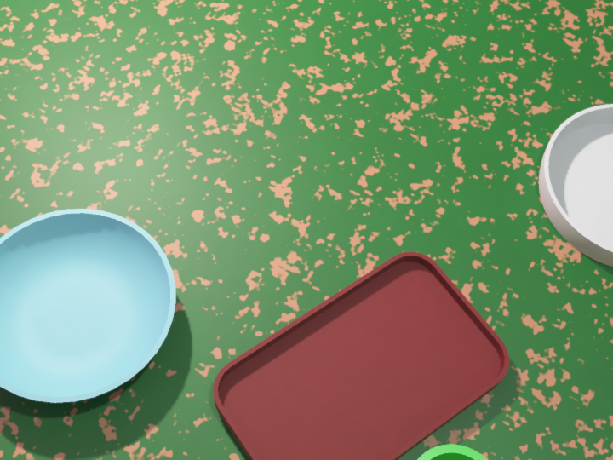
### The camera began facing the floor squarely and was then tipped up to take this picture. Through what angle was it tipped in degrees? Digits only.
28

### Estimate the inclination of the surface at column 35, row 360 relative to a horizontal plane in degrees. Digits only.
18

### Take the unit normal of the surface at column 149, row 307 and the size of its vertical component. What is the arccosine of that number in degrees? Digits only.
36

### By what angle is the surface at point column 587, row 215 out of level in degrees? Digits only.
0

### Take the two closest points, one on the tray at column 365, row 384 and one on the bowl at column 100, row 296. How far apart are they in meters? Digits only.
0.04

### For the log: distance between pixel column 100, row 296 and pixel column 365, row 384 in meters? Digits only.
0.16

